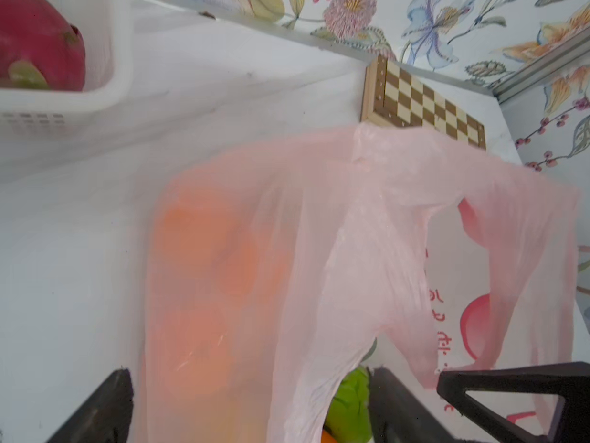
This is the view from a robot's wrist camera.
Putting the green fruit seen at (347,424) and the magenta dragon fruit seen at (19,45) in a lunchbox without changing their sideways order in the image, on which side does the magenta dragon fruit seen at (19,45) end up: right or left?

left

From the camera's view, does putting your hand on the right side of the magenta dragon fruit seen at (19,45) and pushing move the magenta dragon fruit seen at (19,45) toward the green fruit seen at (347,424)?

no

